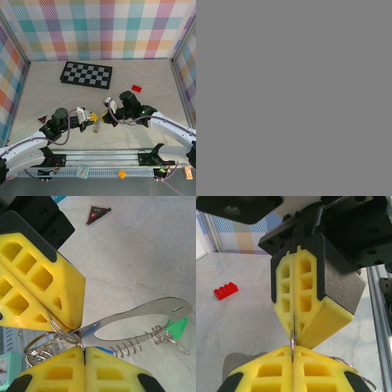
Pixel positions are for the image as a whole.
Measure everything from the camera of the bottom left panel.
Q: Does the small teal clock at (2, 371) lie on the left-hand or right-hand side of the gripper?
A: Left.
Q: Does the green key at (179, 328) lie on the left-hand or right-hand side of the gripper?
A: Right.
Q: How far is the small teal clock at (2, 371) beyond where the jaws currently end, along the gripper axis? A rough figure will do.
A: 0.15 m.
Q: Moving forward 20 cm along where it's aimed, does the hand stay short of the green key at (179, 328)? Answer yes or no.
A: No.
